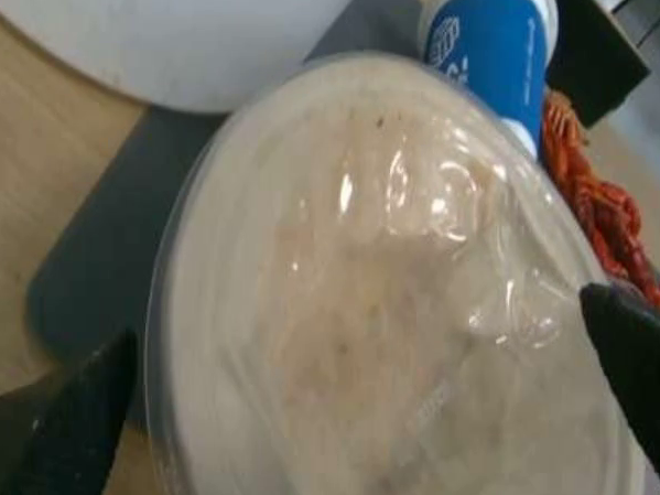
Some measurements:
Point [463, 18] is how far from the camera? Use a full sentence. The camera is separated from point [463, 18] by 0.328 meters.
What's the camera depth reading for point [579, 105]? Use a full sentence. From the lens, point [579, 105] is about 0.625 meters away.
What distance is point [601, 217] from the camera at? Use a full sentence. Seen from the camera, point [601, 217] lies at a depth of 0.444 meters.
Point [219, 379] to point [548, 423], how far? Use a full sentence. Point [548, 423] lies at a distance from point [219, 379] of about 0.139 meters.
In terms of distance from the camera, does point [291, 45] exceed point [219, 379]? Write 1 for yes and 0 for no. 1
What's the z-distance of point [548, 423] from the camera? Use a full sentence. Point [548, 423] is at a depth of 0.194 meters.
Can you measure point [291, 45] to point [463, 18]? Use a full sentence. The distance separating point [291, 45] and point [463, 18] is roughly 0.159 meters.
